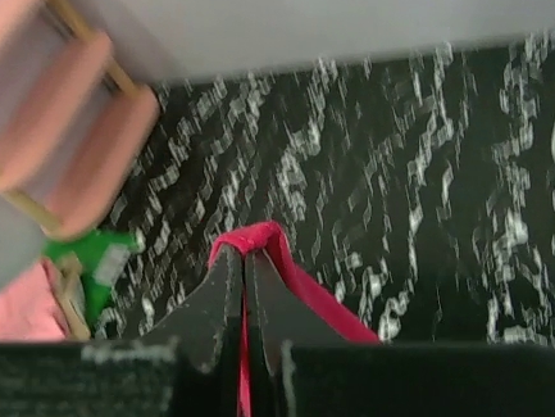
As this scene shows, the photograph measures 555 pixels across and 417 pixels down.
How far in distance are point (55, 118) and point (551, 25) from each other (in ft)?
2.73

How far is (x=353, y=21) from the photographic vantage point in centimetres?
86.5

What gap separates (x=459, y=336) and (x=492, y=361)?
61.8cm

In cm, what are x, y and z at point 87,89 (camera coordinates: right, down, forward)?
(-35.1, -22.0, 89.9)

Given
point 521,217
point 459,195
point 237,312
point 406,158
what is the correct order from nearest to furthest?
point 237,312 < point 521,217 < point 459,195 < point 406,158

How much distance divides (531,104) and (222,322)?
765mm

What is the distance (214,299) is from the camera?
0.10 m

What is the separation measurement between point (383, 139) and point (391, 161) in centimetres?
4.8

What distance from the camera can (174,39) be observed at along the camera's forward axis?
3.316ft

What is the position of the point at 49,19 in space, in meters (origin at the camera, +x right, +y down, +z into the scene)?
(-0.461, -0.381, 0.969)

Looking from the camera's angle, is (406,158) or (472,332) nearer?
(472,332)

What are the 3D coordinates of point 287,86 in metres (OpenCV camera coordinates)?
(0.019, -0.237, 0.967)

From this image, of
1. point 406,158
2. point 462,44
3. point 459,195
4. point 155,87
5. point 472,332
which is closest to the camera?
point 472,332

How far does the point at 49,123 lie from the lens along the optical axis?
86.6 cm

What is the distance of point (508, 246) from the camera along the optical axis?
63.8 cm

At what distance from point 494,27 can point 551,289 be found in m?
0.44

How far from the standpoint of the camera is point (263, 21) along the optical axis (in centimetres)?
91.3

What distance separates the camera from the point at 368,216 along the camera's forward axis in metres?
0.74

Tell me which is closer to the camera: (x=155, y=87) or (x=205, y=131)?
(x=205, y=131)

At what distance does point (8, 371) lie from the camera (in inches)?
1.29

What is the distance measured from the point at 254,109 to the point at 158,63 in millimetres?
287

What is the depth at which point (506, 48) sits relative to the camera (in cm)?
80.8
